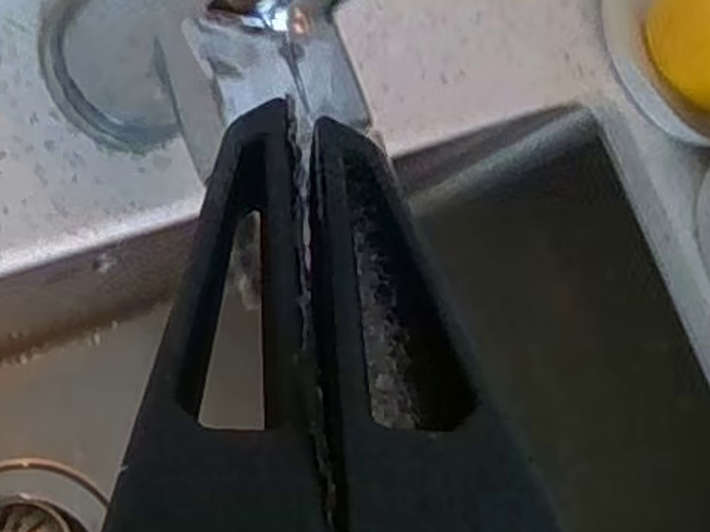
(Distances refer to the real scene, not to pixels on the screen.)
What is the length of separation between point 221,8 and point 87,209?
2.84 inches

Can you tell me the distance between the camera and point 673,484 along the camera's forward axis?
0.506 m

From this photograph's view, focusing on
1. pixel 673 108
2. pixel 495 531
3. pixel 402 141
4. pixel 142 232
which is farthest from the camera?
pixel 673 108

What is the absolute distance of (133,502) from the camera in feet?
0.256

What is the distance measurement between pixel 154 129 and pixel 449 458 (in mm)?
216

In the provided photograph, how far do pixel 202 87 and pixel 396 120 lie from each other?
0.143m

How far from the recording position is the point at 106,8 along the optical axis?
261 millimetres

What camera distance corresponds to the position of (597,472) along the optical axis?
532 mm

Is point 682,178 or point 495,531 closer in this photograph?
point 495,531

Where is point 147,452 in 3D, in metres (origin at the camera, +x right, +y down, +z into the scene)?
(-0.018, 0.016, 0.082)

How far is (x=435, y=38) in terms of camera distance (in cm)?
40.7

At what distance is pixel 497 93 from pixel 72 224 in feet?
0.710

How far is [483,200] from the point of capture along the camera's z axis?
0.536 meters

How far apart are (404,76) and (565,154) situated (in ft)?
0.463

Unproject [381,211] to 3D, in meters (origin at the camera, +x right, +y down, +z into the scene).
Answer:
(0.003, -0.006, 0.109)

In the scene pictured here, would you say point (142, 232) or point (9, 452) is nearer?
point (142, 232)

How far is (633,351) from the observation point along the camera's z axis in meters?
0.504

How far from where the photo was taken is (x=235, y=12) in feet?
0.786

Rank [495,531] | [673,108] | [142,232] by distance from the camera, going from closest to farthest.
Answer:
[495,531] → [142,232] → [673,108]

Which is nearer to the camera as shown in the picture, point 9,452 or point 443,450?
point 443,450

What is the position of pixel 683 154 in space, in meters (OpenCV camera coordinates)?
(0.155, -0.054, 0.493)

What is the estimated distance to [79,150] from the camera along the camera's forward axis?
27.5cm

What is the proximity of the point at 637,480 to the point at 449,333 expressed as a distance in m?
0.452
